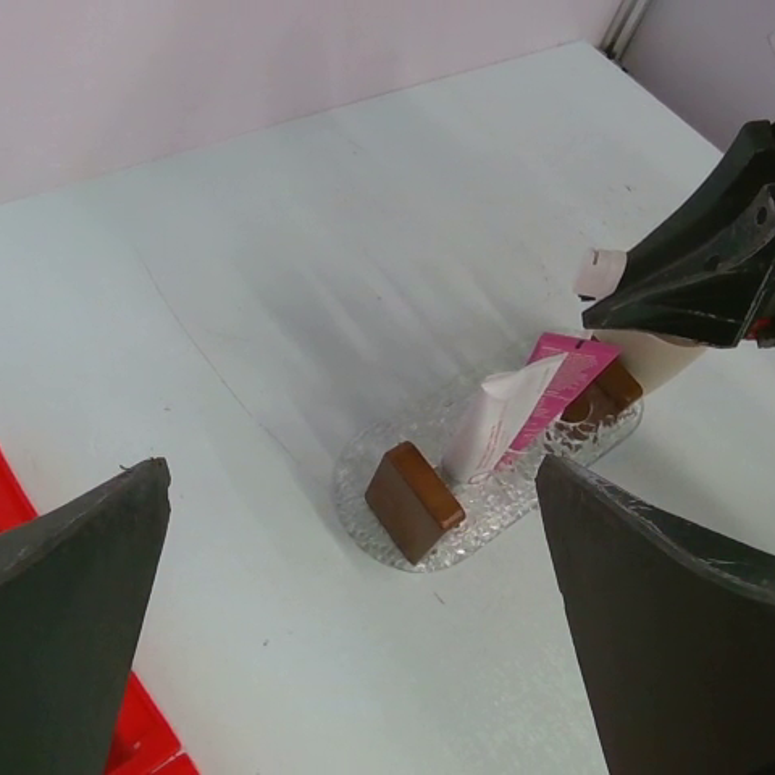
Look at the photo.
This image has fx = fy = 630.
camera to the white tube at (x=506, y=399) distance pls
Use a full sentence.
The distance between the camera and the white tube at (x=506, y=399) comes out to 12.9 inches.
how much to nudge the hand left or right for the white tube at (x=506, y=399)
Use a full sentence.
Measured left/right from the fingertips, the white tube at (x=506, y=399) sits 3.0 inches to the right.
